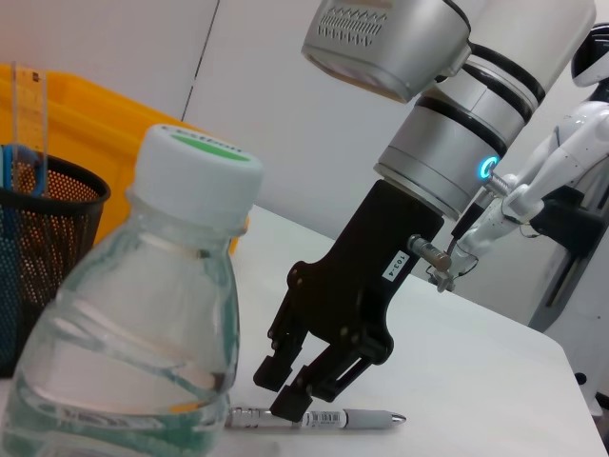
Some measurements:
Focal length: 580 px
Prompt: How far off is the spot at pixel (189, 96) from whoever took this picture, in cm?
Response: 84.6 cm

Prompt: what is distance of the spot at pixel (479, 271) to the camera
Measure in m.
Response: 2.031 m

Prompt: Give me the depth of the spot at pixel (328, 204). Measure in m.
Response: 0.840 m

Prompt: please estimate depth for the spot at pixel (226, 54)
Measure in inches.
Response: 32.3 in

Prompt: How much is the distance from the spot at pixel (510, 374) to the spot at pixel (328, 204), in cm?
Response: 36.0 cm

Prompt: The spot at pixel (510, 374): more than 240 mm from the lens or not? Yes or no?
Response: yes

